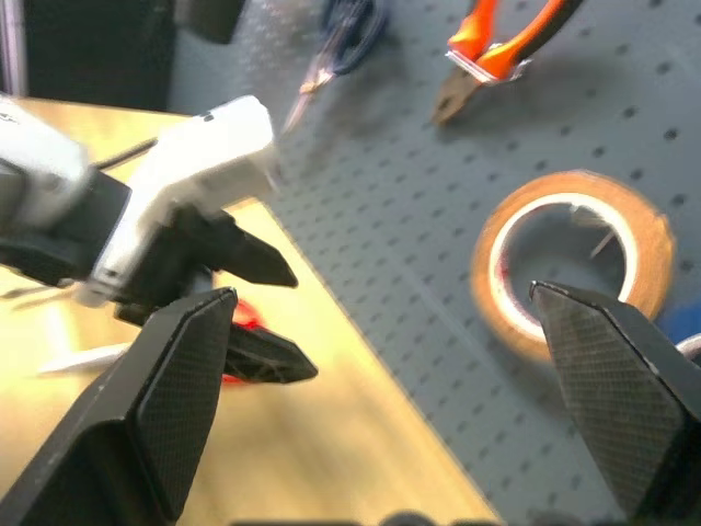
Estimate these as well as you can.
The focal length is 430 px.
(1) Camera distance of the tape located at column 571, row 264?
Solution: Approx. 25.6 centimeters
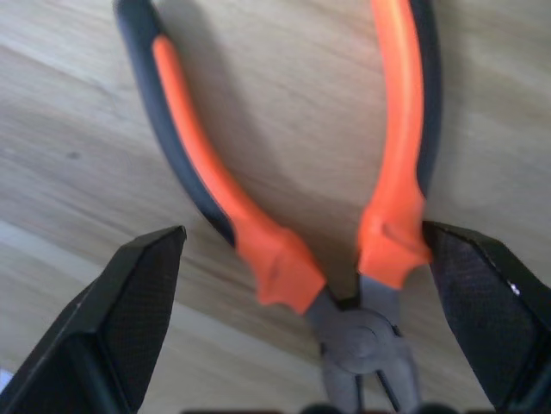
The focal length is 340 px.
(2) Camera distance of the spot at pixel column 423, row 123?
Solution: Approx. 8.5 centimeters
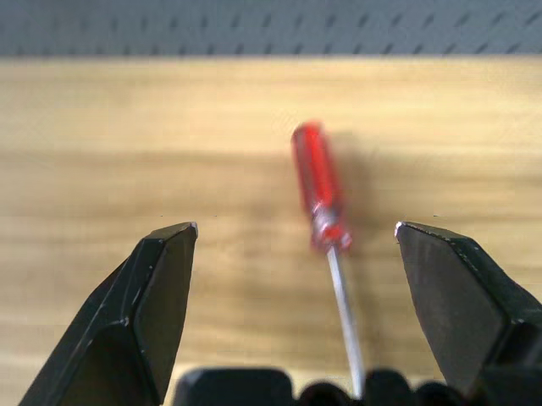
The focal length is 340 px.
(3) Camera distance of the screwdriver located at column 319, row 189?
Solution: Approx. 17.3 centimeters
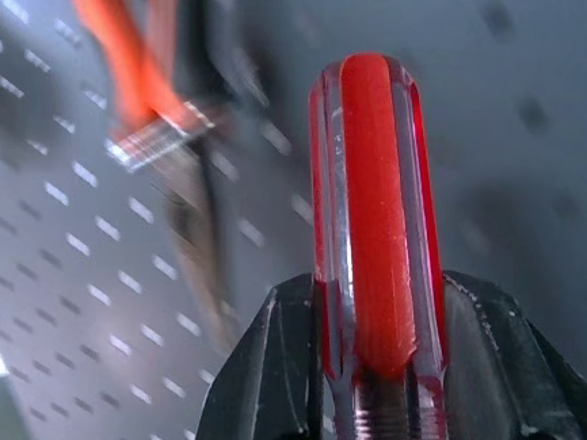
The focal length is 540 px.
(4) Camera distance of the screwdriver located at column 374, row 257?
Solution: Approx. 9.3 centimeters
